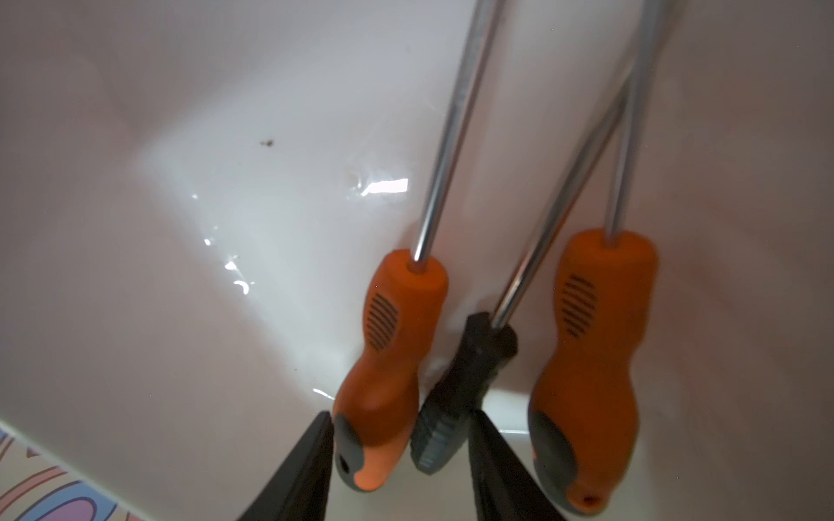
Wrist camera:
Question: how to center the jaws on the screwdriver seen at (378, 398)? left or right, up or down, how much
Answer: 0.4 inches left / 0.5 inches up

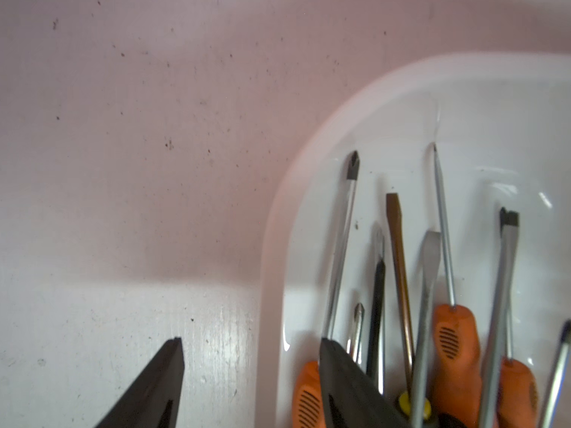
Question: how to center the jaws on the orange screwdriver seen at (457, 381)? left or right, up or down, how much
Answer: 3.9 inches right / 1.3 inches down

